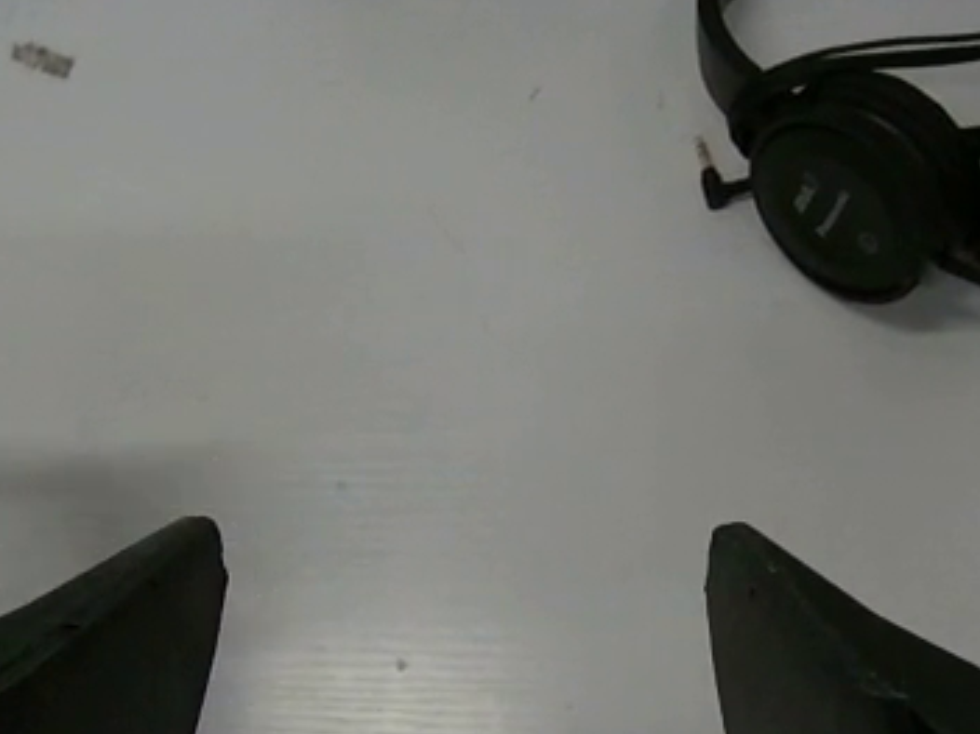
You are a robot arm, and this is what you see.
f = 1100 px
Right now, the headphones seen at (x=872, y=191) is 21 centimeters from the gripper tips.
